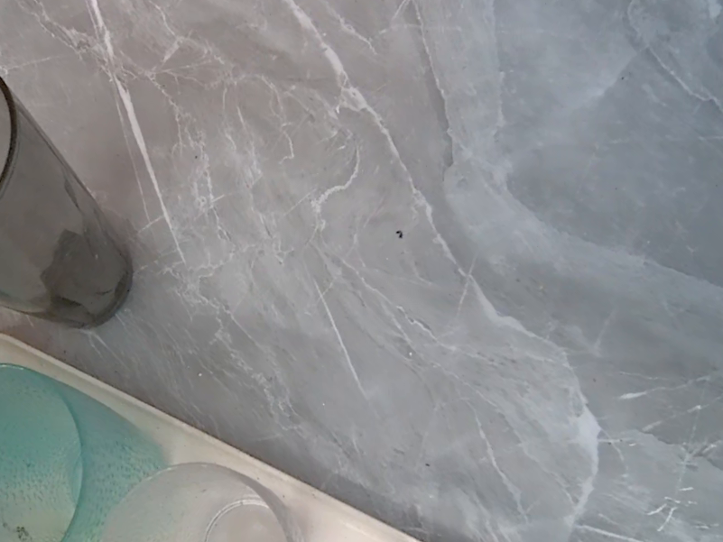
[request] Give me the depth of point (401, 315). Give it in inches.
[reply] roughly 13.2 in
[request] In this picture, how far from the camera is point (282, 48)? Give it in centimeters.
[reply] roughly 39.4 cm
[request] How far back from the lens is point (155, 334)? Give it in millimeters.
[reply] roughly 337 mm
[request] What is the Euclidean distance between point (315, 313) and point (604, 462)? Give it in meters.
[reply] roughly 0.157 m
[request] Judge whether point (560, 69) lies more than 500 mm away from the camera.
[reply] no
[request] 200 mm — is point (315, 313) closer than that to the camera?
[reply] no
